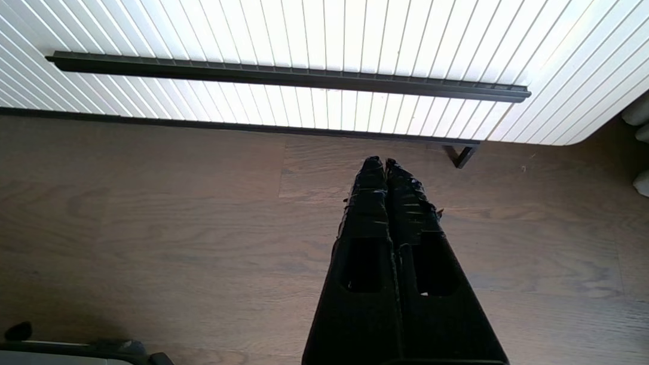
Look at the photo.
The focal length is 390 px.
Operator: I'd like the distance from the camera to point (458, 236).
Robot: about 0.679 metres
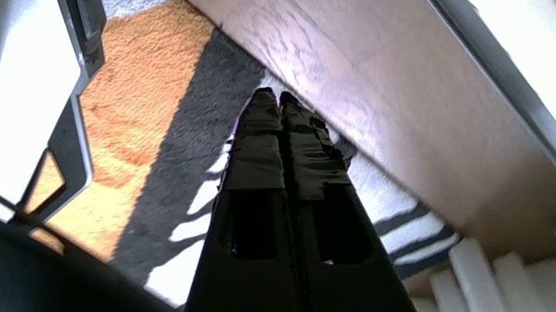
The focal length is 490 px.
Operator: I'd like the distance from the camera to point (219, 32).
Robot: about 0.596 metres
